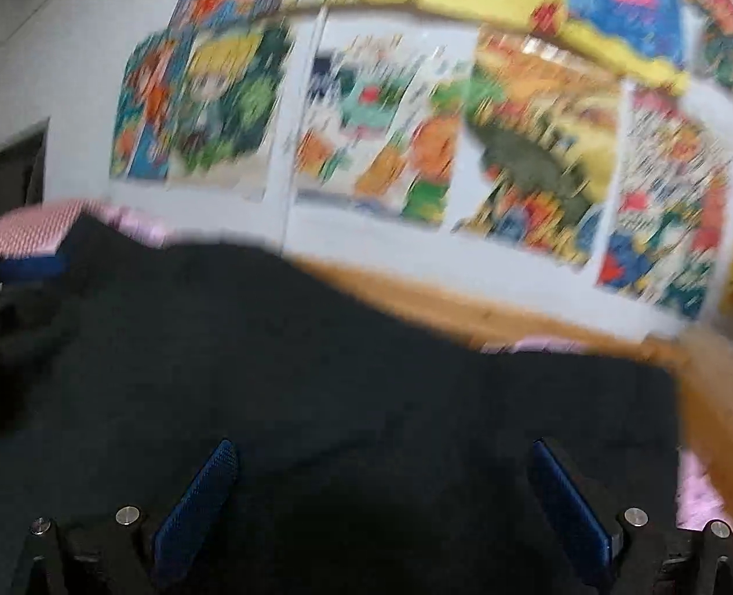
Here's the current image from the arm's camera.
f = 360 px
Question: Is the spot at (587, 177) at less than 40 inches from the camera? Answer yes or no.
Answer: yes

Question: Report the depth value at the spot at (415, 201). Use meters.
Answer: roughly 0.552 meters

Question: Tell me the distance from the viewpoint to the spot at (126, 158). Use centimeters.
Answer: roughly 66.6 centimeters

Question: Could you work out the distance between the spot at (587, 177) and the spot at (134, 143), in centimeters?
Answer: roughly 91.9 centimeters

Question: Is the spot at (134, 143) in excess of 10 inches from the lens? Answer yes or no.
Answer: yes

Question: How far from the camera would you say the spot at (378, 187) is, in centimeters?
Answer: roughly 56.1 centimeters

